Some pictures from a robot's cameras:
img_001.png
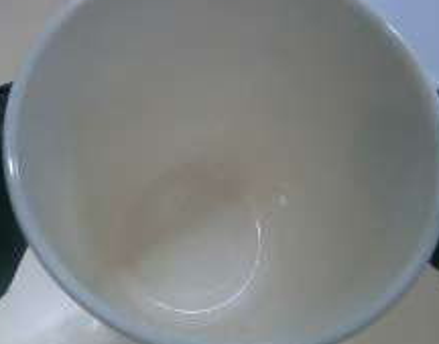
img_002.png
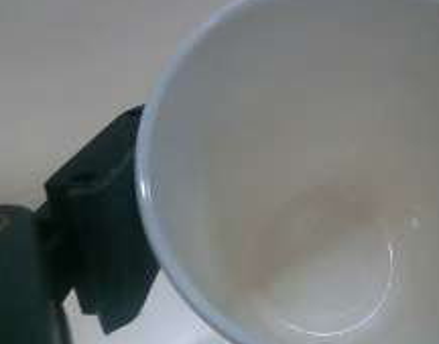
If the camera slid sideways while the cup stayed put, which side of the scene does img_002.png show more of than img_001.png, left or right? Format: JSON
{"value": "left"}

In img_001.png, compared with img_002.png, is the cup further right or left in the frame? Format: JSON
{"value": "left"}

